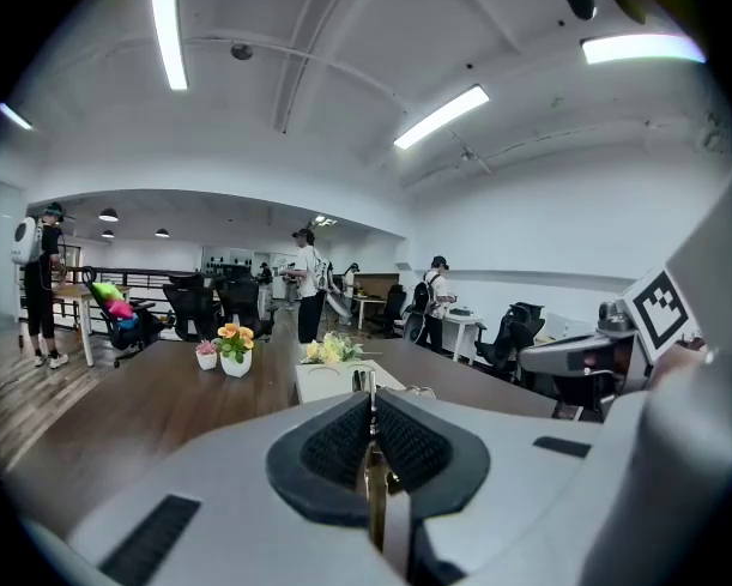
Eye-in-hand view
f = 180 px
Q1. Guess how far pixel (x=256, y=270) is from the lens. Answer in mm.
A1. around 4449 mm

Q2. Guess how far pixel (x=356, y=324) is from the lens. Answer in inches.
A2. around 174.1 in

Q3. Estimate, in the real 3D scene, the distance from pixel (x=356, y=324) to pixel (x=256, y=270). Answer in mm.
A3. around 3056 mm

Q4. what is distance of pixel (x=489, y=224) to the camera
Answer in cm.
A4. around 221.0 cm

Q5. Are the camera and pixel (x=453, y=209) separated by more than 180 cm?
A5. yes

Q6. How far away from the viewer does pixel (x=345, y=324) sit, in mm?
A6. around 4322 mm

